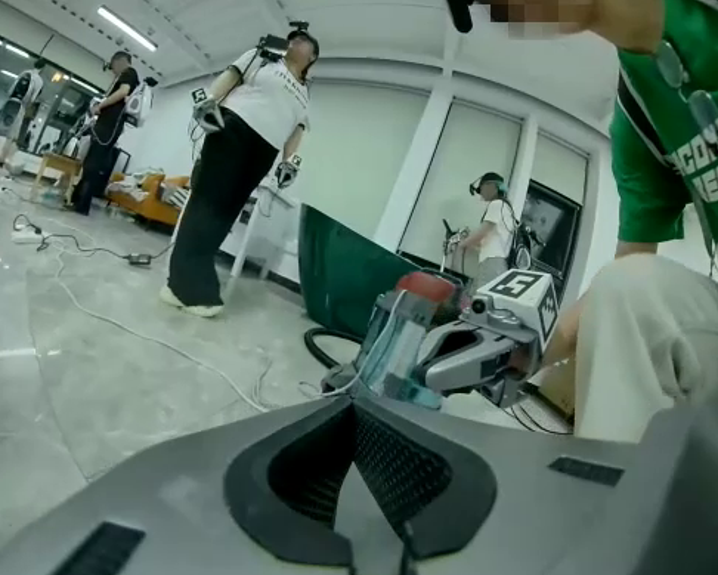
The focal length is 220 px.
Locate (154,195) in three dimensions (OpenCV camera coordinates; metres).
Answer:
(-2.063, -0.943, 1.678)

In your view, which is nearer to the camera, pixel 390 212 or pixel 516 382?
pixel 516 382

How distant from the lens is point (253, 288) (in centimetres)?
148.9

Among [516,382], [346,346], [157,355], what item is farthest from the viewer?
[346,346]

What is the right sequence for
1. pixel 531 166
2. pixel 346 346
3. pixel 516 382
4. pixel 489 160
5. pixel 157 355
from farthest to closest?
pixel 489 160, pixel 531 166, pixel 346 346, pixel 157 355, pixel 516 382

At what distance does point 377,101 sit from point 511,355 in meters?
2.881

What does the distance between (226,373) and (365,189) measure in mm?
2019

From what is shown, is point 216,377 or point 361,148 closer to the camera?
point 216,377

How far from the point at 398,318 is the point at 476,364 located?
0.371 meters

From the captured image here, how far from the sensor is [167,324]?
1.891 feet

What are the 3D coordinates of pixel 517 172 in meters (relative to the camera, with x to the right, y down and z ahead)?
(1.484, -1.071, 1.715)

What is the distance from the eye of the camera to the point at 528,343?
0.661ft

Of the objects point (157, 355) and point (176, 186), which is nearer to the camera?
point (157, 355)

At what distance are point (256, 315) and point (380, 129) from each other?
222.6 centimetres

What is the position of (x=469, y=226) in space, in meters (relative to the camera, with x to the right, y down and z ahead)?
(1.018, -0.559, 1.927)

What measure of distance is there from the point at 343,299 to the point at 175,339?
2.929ft

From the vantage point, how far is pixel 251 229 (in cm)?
162.2

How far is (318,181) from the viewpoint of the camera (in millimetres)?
2184

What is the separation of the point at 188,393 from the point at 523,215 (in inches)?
104.54

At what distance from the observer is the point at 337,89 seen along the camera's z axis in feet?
7.201

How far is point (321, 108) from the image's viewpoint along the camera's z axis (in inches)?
87.42

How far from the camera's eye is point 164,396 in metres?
0.330

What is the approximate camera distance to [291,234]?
6.758 ft
